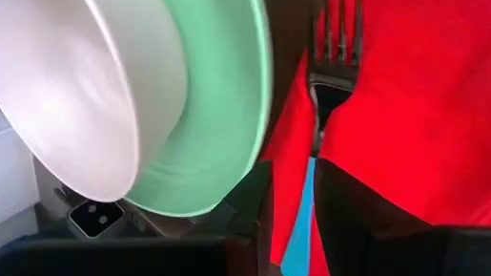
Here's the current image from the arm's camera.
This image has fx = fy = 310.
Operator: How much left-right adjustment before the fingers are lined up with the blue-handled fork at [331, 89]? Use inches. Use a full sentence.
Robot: The side-to-side move that centers the gripper on the blue-handled fork at [331, 89] is 1.0 in to the right.
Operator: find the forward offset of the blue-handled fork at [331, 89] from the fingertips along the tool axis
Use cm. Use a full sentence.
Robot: The fingertips would draw even with the blue-handled fork at [331, 89] after a forward move of 6.1 cm.
